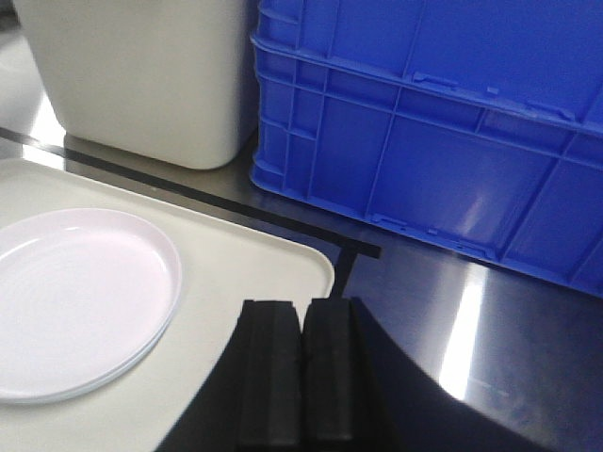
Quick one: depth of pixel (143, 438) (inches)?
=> about 12.3 in
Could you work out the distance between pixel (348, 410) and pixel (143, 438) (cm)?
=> about 27.7 cm
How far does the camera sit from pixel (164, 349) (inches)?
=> about 14.2 in
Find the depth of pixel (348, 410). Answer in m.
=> about 0.086 m
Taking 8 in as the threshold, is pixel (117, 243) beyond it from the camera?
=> yes
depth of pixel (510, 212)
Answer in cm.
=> about 42.8 cm
